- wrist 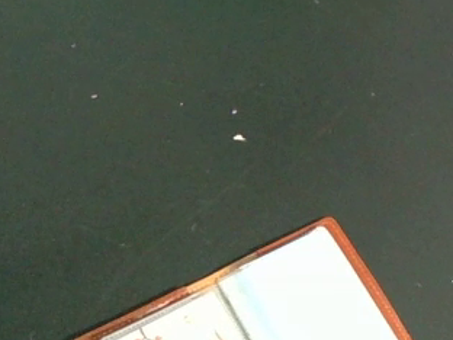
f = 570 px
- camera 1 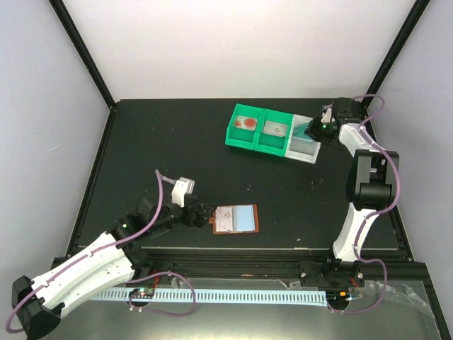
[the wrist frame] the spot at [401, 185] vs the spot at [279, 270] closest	The spot at [279, 270]
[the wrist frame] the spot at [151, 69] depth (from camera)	32.8 cm
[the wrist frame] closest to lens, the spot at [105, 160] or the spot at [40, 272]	The spot at [40, 272]
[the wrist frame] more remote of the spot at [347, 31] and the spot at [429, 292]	The spot at [347, 31]
